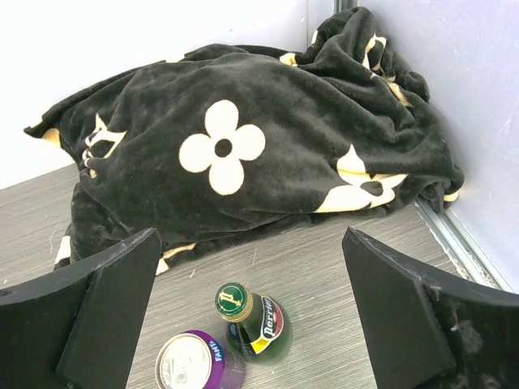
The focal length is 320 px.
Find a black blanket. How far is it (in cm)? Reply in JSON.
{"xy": [220, 147], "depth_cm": 38.9}
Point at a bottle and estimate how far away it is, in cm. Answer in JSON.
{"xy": [258, 322], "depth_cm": 26.7}
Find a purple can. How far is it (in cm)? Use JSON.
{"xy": [193, 361], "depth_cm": 28.7}
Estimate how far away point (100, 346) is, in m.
0.096
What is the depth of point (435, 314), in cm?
7.4
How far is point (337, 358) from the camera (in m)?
0.366
